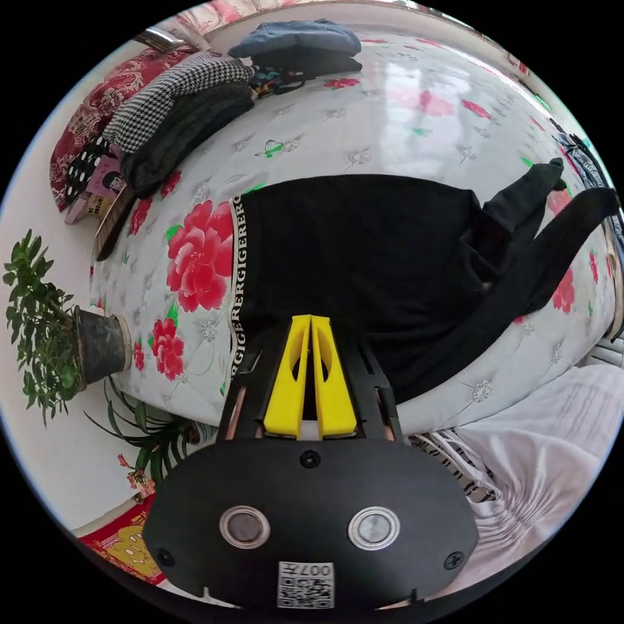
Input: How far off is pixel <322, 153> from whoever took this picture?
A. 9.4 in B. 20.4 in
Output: A.
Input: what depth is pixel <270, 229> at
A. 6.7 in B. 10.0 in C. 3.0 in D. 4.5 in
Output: B.
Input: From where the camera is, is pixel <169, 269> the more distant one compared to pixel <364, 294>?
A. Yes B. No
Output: A.
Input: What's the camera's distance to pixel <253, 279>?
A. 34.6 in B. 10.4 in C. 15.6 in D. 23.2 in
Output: B.
